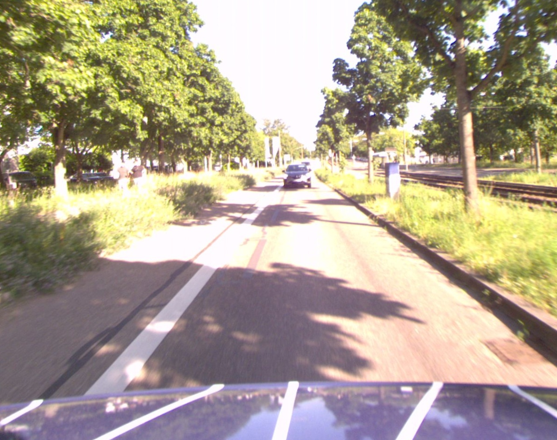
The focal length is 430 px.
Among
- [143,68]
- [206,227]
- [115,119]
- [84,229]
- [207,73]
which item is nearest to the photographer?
[84,229]

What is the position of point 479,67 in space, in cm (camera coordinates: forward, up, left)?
(962, 362, -480)

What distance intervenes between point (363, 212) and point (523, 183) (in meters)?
15.5

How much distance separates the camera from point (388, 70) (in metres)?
18.1

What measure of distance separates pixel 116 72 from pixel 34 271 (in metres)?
12.4

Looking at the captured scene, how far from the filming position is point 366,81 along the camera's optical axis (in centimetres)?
2162

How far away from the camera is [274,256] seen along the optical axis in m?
7.96

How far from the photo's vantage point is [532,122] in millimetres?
24555

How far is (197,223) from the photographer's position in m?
12.6

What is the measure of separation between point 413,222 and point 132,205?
21.9ft

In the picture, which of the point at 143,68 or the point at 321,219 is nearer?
the point at 321,219

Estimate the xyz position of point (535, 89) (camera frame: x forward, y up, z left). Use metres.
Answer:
(23.44, 7.54, -14.93)

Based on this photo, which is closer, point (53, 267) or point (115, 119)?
point (53, 267)

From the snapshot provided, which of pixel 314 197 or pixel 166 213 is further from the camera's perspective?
pixel 314 197

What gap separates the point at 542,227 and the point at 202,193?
41.0 feet

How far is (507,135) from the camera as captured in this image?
5111cm

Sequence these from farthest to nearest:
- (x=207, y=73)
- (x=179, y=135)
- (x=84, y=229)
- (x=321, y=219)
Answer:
(x=179, y=135)
(x=207, y=73)
(x=321, y=219)
(x=84, y=229)

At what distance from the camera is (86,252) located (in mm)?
7442

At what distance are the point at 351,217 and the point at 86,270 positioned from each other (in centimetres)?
800

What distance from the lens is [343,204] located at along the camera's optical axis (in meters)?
16.9

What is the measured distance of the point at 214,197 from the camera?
56.1ft

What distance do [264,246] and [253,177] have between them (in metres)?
23.1

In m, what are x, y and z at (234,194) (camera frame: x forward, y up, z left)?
(23.04, 1.41, 2.30)
